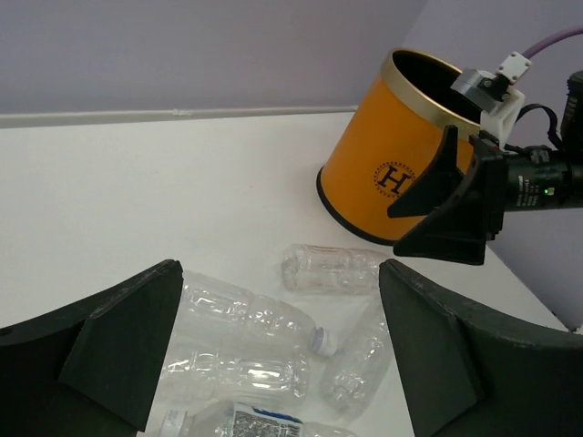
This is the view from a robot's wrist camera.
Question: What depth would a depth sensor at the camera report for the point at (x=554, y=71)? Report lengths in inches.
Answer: 26.4

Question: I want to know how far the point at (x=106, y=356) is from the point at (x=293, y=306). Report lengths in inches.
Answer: 16.4

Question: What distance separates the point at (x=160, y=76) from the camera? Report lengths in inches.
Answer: 24.9

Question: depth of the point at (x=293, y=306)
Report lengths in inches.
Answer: 19.5

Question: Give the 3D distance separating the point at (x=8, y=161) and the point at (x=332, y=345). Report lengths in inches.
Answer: 19.7

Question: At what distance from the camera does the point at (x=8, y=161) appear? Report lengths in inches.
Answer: 18.8

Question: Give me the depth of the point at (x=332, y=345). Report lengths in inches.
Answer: 18.1

